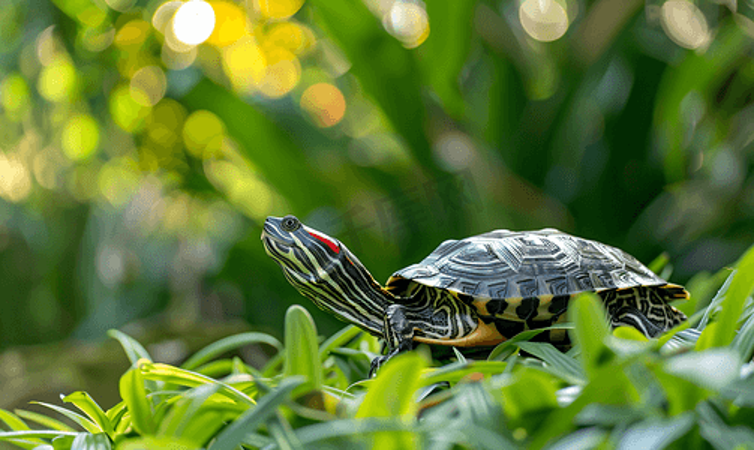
nearer the camera? the grass blade at pixel (228, 347) or the red-eared slider turtle at pixel (472, 285)
Reply in plain English.
It's the red-eared slider turtle.
Please tell me how long the red-eared slider turtle at pixel (472, 285) is. (Unit: inches) Reply in plain English.
Roughly 9.1 inches at its longest.
Edge to edge, how wide is the grass blade at pixel (228, 347)? (Unit: inches) Reply in plain English.
That'd be about 0.3 inches.
